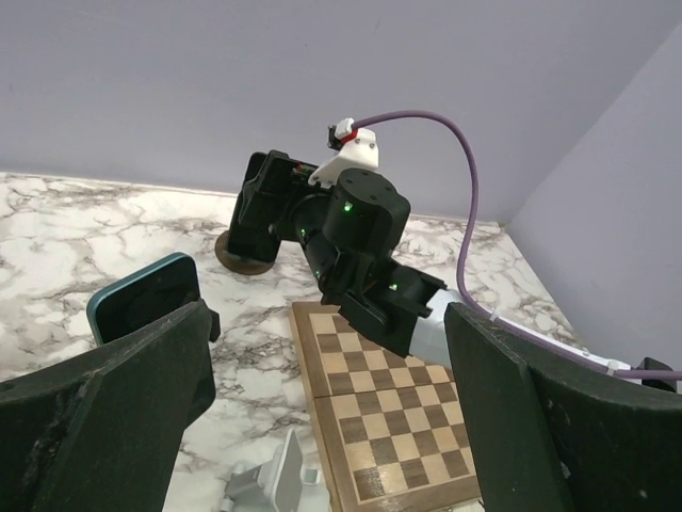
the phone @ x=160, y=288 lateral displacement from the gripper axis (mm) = left: 105
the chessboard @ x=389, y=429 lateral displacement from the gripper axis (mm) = right: 62
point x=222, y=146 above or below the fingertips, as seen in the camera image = above
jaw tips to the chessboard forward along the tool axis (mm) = 87
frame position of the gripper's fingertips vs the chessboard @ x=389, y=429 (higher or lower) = higher
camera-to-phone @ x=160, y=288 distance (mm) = 253
